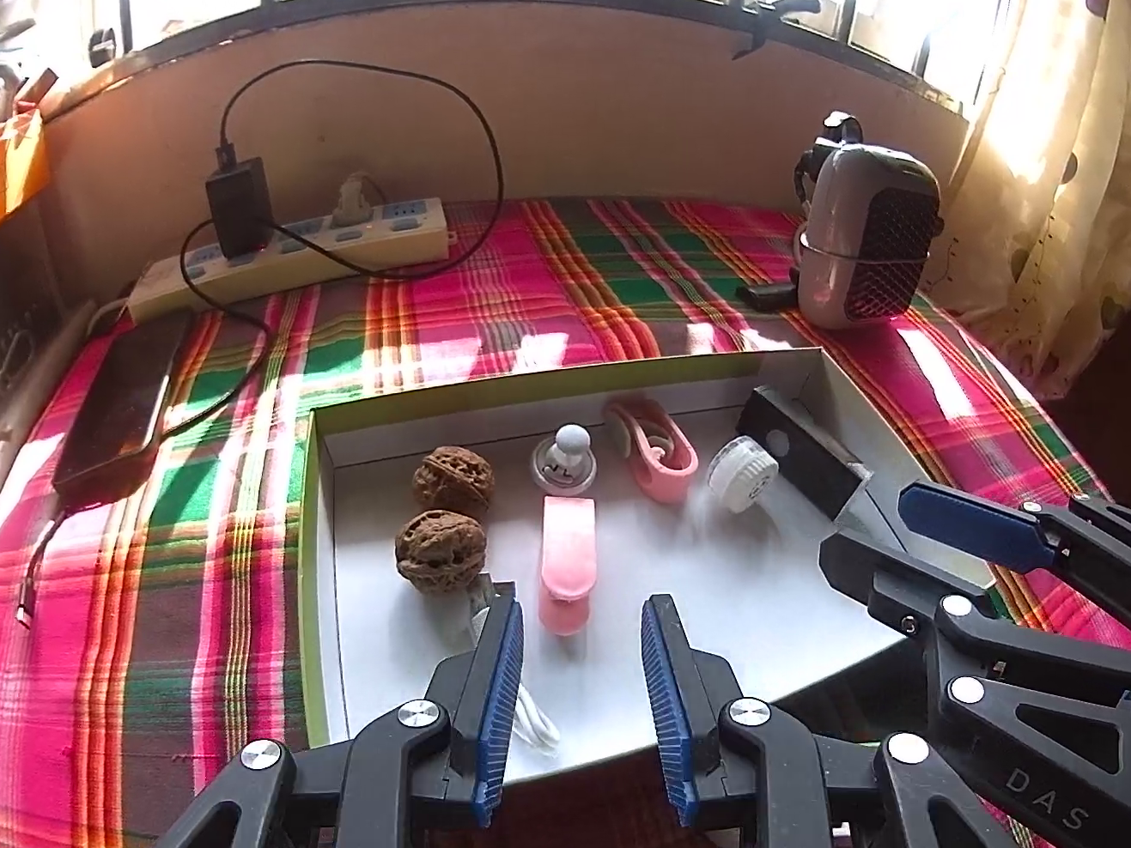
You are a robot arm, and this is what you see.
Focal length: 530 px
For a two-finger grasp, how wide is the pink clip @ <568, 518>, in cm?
roughly 1.7cm
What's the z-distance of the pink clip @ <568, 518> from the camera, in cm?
Estimated at 17.9cm.
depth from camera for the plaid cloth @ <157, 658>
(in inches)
It's about 5.8in away.
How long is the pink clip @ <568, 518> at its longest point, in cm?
Roughly 4.7cm.
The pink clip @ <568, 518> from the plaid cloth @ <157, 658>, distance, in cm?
17.1cm
